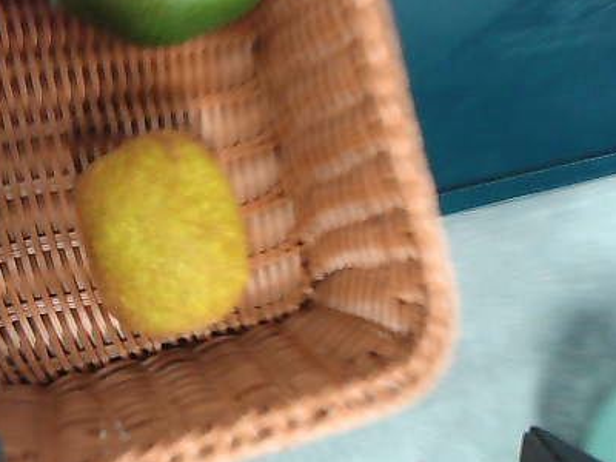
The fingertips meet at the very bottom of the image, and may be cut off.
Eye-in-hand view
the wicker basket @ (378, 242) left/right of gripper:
Right
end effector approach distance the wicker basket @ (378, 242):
13.7 cm
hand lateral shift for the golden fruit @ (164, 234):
3.4 cm to the left
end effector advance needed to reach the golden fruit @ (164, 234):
11.3 cm
